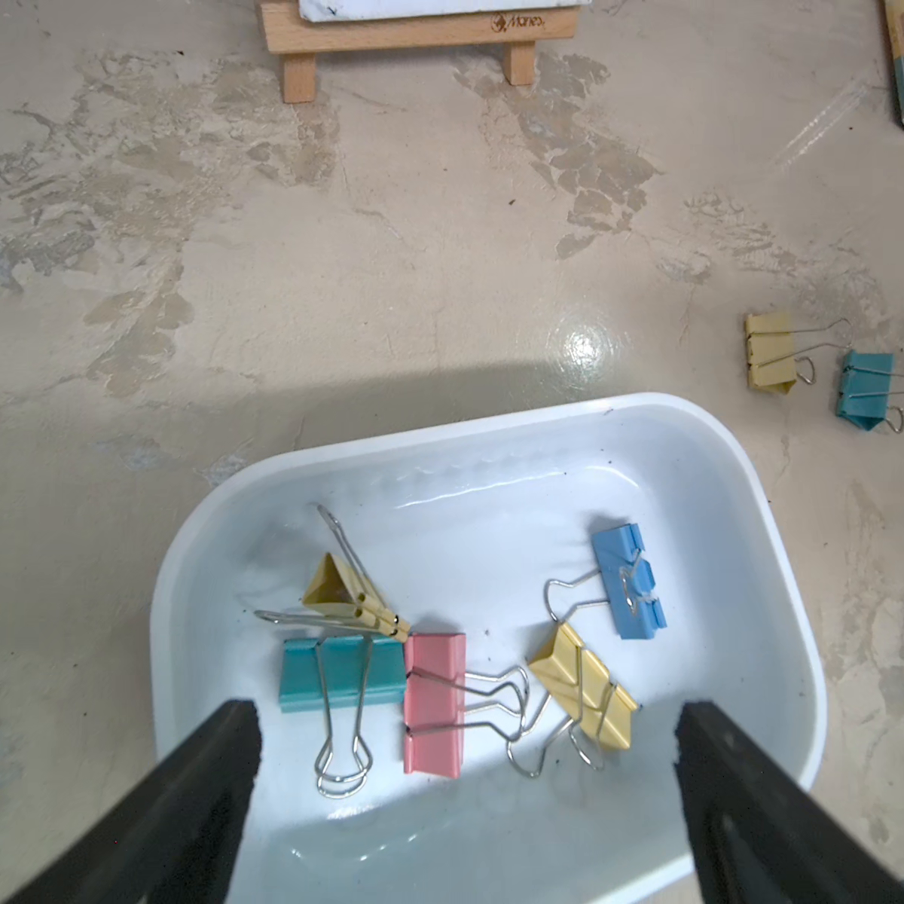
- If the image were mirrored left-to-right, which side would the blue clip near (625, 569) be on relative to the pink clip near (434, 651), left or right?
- Left.
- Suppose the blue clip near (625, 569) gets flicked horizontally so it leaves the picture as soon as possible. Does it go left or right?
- Right.
